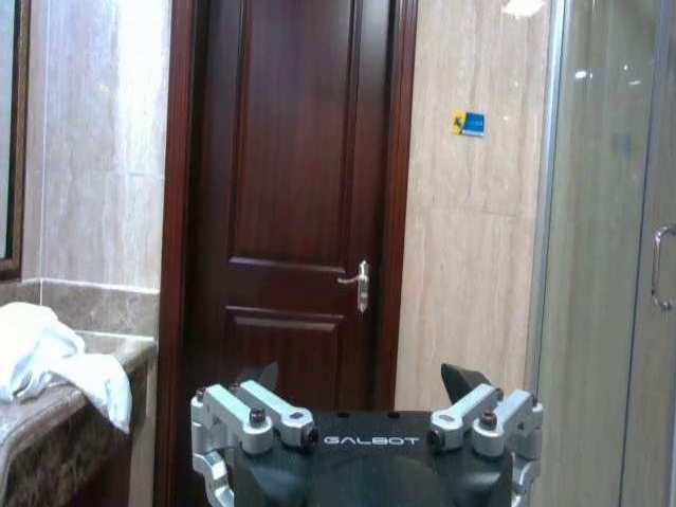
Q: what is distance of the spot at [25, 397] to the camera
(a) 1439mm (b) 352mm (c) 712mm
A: (c)
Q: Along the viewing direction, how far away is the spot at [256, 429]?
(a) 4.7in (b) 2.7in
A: (a)
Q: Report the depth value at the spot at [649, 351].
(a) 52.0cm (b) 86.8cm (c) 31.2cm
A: (b)
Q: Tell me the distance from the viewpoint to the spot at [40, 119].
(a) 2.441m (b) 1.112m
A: (b)
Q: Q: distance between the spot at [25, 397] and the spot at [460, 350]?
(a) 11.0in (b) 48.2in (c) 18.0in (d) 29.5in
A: (b)
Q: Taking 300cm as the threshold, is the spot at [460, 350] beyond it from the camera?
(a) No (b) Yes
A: (a)
